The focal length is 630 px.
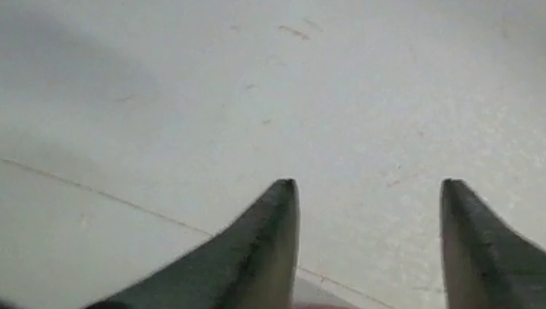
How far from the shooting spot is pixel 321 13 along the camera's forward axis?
0.19 m

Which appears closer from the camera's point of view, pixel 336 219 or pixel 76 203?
pixel 76 203

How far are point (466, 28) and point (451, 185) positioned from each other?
87 mm

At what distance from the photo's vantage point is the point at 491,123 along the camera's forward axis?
0.22 meters

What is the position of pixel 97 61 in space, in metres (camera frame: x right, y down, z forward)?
(-0.046, -0.025, 0.179)

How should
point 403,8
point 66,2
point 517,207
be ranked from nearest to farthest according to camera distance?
point 66,2
point 403,8
point 517,207

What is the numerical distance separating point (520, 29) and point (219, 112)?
0.357 ft

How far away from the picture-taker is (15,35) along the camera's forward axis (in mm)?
172

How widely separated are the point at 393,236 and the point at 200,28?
0.317 ft

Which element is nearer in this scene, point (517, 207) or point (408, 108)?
point (408, 108)

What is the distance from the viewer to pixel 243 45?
0.19 metres

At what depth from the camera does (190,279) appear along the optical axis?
9.1 centimetres

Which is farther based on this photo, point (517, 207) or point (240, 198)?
point (517, 207)

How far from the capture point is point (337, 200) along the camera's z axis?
20.9cm

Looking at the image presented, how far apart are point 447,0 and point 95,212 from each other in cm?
12.6

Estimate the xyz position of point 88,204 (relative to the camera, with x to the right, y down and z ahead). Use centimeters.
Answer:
(-5.1, 1.4, 18.9)

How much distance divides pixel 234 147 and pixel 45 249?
59mm

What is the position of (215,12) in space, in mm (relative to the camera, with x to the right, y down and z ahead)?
(-16, -41, 183)

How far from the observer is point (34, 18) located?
0.17m

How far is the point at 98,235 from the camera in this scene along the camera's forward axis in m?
0.19

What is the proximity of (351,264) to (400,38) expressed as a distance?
3.10 inches

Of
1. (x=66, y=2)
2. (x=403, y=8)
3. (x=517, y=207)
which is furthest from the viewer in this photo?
(x=517, y=207)

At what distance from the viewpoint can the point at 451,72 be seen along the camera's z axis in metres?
0.21
